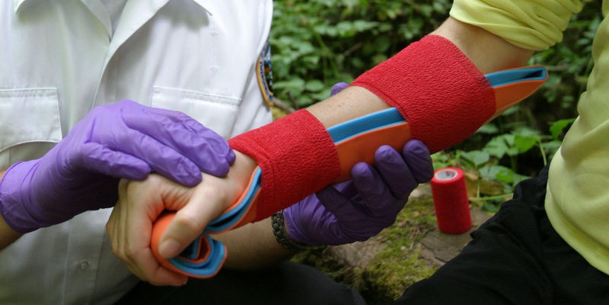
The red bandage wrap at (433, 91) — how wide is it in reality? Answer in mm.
101 mm.
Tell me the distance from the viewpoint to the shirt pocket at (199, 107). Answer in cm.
95.4 cm.
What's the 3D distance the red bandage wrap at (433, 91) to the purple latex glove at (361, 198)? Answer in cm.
14.4 cm.
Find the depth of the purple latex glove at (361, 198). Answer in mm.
904 mm.
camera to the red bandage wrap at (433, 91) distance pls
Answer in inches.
33.1 in.
